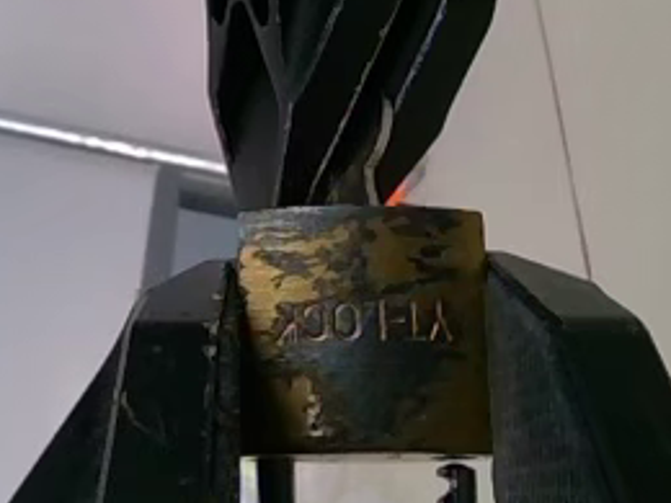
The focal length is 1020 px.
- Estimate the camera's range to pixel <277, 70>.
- 10.1 centimetres
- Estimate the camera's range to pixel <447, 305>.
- 9.6 centimetres
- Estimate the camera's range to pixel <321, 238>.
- 9.7 centimetres
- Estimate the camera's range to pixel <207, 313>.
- 8.3 centimetres
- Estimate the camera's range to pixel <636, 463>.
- 6.6 centimetres
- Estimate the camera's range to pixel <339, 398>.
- 9.1 centimetres
